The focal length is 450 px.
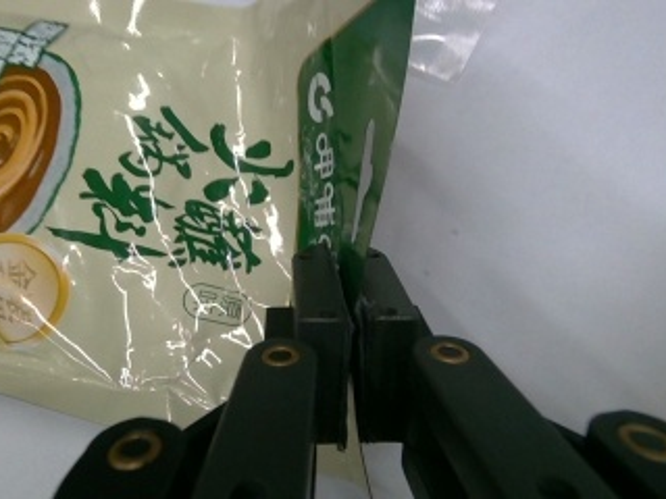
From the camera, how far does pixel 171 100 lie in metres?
0.128

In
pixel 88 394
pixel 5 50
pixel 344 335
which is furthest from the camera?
pixel 5 50

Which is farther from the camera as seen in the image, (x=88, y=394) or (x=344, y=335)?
(x=88, y=394)

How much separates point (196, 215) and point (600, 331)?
10.2 centimetres

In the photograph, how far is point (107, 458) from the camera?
0.168ft

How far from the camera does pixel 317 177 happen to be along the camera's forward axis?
0.096 m

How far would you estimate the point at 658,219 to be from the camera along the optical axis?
11.9 centimetres

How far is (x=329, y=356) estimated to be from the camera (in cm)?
7.4

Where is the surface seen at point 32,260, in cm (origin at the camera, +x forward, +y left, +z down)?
(10.4, 7.3, 0.3)

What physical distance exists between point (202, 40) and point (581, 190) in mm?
116

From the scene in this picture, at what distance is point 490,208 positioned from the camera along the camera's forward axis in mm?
121

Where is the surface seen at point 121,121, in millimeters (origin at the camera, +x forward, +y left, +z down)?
(121, 59, -36)

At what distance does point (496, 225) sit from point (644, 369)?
45 mm

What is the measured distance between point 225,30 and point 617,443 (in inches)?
5.49

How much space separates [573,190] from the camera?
12.2cm

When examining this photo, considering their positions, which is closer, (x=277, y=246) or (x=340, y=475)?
(x=340, y=475)

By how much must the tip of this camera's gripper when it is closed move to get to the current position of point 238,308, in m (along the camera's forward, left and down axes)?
(0.001, 0.024, 0.009)

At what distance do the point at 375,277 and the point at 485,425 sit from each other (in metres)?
0.036

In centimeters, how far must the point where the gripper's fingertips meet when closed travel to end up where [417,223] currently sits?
2.7

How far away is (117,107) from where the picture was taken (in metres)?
0.123

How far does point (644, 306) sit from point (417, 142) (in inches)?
2.67

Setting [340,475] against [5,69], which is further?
[5,69]

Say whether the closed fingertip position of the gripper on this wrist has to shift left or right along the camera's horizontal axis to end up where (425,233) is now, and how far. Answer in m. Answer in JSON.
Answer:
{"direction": "right", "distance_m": 0.024}

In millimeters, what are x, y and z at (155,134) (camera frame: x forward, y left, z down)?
(121, 49, -32)

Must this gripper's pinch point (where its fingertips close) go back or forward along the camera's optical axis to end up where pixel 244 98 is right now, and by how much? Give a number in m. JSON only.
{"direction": "forward", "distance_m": 0.019}

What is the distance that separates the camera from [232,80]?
134mm

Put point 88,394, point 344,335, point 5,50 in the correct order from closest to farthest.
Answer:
point 344,335 < point 88,394 < point 5,50
